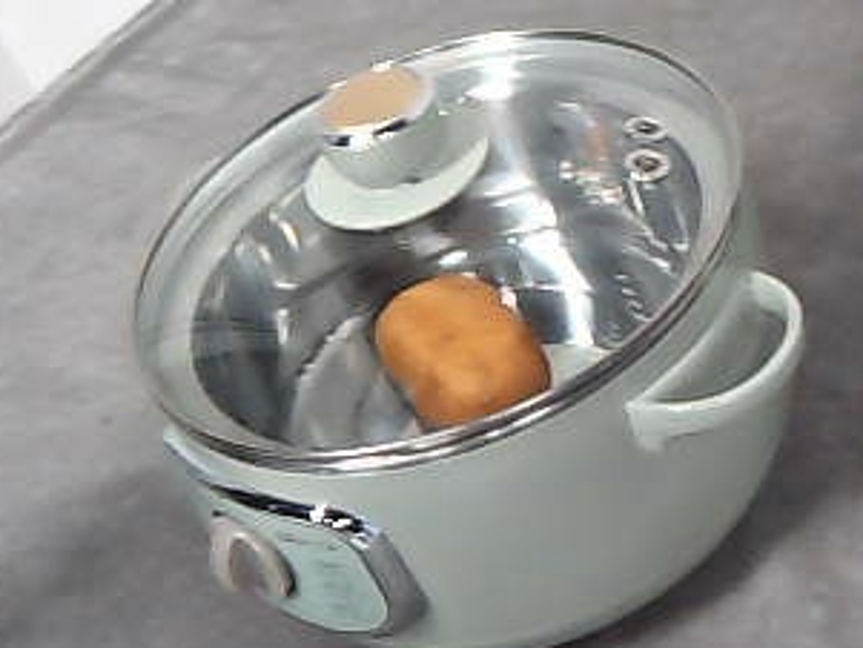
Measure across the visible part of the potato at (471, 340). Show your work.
Actual span: about 5.6 cm
Endpoints: (394, 379), (517, 318)
Apparent span = sqrt((517 - 394)^2 + (379 - 318)^2) = 137 px
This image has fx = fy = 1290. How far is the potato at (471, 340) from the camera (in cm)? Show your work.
Depth = focal length * actual span / apparent span = 1290 * 5.6 / 137 = 52.7 cm
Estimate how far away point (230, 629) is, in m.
0.567
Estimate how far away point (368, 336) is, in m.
0.571
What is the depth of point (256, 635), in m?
0.562
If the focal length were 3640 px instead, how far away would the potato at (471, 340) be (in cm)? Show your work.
Depth = focal length * actual span / apparent span = 3640 * 5.6 / 137 = 148.8 cm
